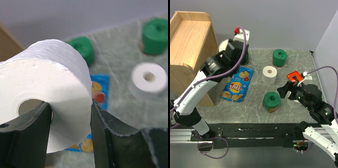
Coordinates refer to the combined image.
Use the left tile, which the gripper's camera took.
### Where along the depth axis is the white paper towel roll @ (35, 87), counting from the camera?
119 mm.

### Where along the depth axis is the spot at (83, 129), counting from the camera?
145 mm.

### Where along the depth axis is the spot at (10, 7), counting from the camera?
514 mm.

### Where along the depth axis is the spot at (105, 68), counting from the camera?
627 mm.

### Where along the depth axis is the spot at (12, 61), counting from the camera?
108 mm.

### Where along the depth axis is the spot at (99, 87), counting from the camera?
584 mm.

